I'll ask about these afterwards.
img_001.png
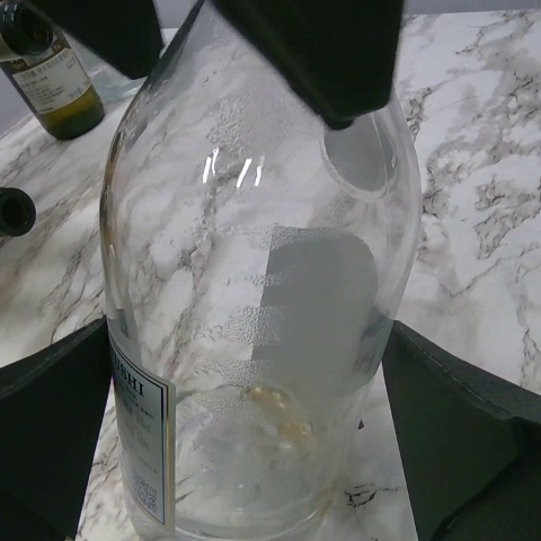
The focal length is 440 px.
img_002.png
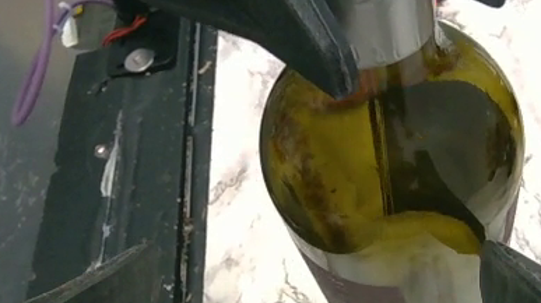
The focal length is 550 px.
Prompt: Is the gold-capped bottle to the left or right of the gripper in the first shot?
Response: left

